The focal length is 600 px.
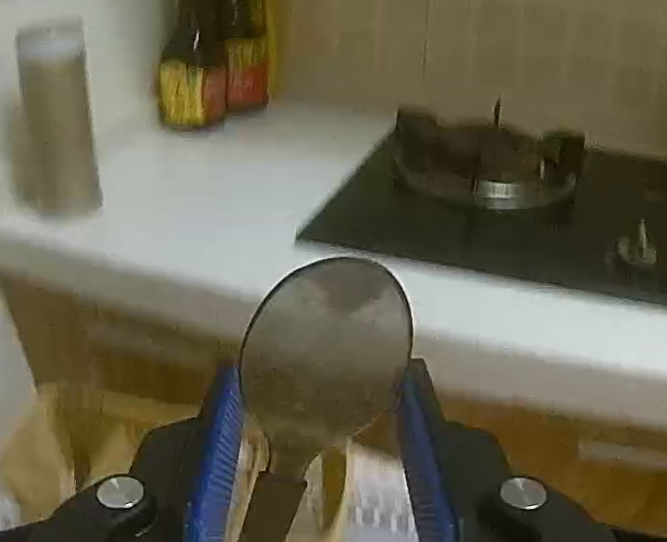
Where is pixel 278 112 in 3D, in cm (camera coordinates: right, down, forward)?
(-8.7, -25.4, 93.7)

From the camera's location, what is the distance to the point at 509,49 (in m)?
0.865

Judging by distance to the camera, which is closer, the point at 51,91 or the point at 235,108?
the point at 51,91

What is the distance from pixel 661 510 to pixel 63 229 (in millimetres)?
652

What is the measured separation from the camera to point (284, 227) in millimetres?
586

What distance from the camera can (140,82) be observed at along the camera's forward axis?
2.666 ft

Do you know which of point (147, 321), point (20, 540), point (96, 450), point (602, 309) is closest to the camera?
point (20, 540)

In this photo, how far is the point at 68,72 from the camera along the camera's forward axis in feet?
1.685

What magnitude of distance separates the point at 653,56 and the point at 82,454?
0.905m

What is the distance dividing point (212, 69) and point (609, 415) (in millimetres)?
666

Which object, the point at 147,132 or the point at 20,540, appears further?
the point at 147,132

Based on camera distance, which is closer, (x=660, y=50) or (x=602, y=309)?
(x=602, y=309)

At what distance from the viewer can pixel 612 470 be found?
46.6 cm

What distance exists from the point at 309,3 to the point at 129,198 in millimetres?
504

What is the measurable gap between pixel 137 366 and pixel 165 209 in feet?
0.552

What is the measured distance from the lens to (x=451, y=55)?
0.903m

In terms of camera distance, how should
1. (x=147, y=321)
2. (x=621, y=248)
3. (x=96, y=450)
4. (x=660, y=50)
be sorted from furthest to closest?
1. (x=660, y=50)
2. (x=147, y=321)
3. (x=621, y=248)
4. (x=96, y=450)

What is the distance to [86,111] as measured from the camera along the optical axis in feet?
1.805

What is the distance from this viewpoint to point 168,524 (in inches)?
3.05

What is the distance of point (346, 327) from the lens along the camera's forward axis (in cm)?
14.2

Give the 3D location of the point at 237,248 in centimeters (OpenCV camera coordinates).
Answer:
(-8.8, -2.0, 54.6)

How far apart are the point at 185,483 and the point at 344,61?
37.74 inches

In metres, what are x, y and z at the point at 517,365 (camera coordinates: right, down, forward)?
(0.137, 0.071, 0.430)
